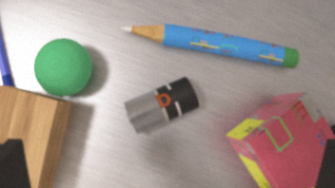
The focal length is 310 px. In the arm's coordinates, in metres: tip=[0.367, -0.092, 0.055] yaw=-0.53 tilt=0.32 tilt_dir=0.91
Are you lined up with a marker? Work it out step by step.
Marker: pixel (218, 44)
Going straight down, the gripper lands at: (156, 135)
Offset right in the image ~ 0.046 m
Offset up in the image ~ 0.071 m
Image right, in the arm's axes = (cos(yaw), sin(yaw)) = (cos(-0.53), sin(-0.53)) = (0.863, -0.506)
Image up, in the arm's axes = (-sin(yaw), cos(yaw)) = (0.506, 0.863)
Move = offset right * image right + offset up * image up = 0.046 * (0.863, -0.506) + 0.071 * (0.506, 0.863) = (0.076, 0.038) m
Goal = tip + move = (0.367, -0.092) + (0.076, 0.038) = (0.443, -0.054) m
Length of the move = sqrt(0.076**2 + 0.038**2) = 0.085 m
Lined up (within 0.02 m)? 0.085 >= 0.02, so no
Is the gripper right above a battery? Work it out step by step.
Battery: pixel (162, 104)
Going straight down, the gripper lands at: (156, 135)
Offset right in the image ~ 0.002 m
Offset up in the image ~ 0.024 m
Image right, in the arm's axes = (cos(yaw), sin(yaw)) = (cos(-0.53), sin(-0.53)) = (0.863, -0.506)
Image up, in the arm's axes = (-sin(yaw), cos(yaw)) = (0.506, 0.863)
Move = offset right * image right + offset up * image up = 0.002 * (0.863, -0.506) + 0.024 * (0.506, 0.863) = (0.014, 0.020) m
Goal = tip + move = (0.367, -0.092) + (0.014, 0.020) = (0.381, -0.072) m
Length of the move = sqrt(0.014**2 + 0.020**2) = 0.024 m
Lined up (within 0.02 m)? 0.024 >= 0.02, so no
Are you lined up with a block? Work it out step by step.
Block: pixel (36, 134)
Going straight down, the gripper lands at: (156, 135)
Offset right in the image ~ -0.081 m
Offset up in the image ~ 0.005 m
Image right, in the arm's axes = (cos(yaw), sin(yaw)) = (cos(-0.53), sin(-0.53)) = (0.863, -0.506)
Image up, in the arm's axes = (-sin(yaw), cos(yaw)) = (0.506, 0.863)
Move = offset right * image right + offset up * image up = -0.081 * (0.863, -0.506) + 0.005 * (0.506, 0.863) = (-0.067, 0.045) m
Goal = tip + move = (0.367, -0.092) + (-0.067, 0.045) = (0.300, -0.047) m
Length of the move = sqrt((-0.067)**2 + 0.045**2) = 0.081 m
Lined up (within 0.02 m)? 0.081 >= 0.02, so no
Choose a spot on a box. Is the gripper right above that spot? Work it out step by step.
Box: pixel (292, 169)
Going straight down, the gripper lands at: (156, 135)
Offset right in the image ~ 0.090 m
Offset up in the image ~ -0.018 m
Image right, in the arm's axes = (cos(yaw), sin(yaw)) = (cos(-0.53), sin(-0.53)) = (0.863, -0.506)
Image up, in the arm's axes = (-sin(yaw), cos(yaw)) = (0.506, 0.863)
Move = offset right * image right + offset up * image up = 0.090 * (0.863, -0.506) + (-0.018) * (0.506, 0.863) = (0.069, -0.061) m
Goal = tip + move = (0.367, -0.092) + (0.069, -0.061) = (0.436, -0.153) m
Length of the move = sqrt(0.069**2 + (-0.061)**2) = 0.092 m
Lined up (within 0.02 m)? 0.092 >= 0.02, so no
